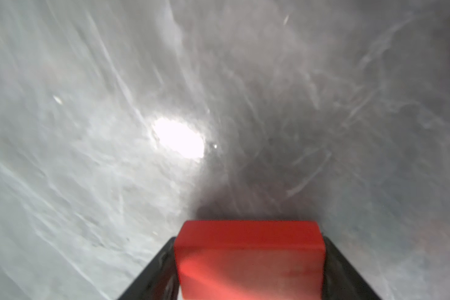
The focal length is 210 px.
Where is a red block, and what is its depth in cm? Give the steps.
Location: (241, 261)
Edge pixels: (175, 261), (323, 262)
Apparent size = √((323 - 175)² + (262 - 261)²) = 148 px
True size ≈ 6.0 cm
Depth = focal length · true size / apparent size = 210 · 6.0 / 148 = 8.5 cm
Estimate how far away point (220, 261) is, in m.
0.084
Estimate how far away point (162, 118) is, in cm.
9.2
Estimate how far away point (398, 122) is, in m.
0.084
